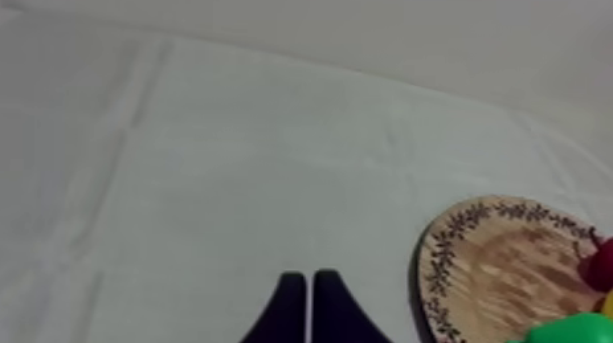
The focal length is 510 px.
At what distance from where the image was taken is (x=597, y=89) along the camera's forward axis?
749 millimetres

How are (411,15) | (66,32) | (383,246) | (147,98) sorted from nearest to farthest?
(383,246)
(147,98)
(66,32)
(411,15)

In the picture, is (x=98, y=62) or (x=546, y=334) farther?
(x=98, y=62)

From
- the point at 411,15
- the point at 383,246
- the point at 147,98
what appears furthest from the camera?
the point at 411,15

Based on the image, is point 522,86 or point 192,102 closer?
point 192,102

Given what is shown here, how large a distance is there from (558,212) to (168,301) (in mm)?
436

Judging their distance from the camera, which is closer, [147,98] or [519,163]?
[147,98]

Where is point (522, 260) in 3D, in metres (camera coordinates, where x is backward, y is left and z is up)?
(-0.454, -0.206, -0.085)

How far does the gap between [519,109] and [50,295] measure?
2.279 feet

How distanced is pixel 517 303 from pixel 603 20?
1.742 feet

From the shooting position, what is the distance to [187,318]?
31.8 centimetres

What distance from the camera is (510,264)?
17.40 inches

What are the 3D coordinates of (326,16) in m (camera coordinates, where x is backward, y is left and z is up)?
(-0.656, -0.027, 0.204)

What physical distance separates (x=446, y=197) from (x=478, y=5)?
315 millimetres

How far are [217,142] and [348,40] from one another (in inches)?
11.11

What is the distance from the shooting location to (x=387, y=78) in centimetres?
70.6

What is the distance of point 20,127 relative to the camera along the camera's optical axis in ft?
1.38

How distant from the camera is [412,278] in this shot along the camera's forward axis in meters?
0.40

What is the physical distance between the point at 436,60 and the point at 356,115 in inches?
7.43

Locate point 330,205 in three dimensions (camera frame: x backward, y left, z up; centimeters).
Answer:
(-45.2, -2.1, -3.0)

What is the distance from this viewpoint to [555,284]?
1.457 ft

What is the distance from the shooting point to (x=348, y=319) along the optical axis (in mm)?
95

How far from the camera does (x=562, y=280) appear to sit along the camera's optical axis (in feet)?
1.48
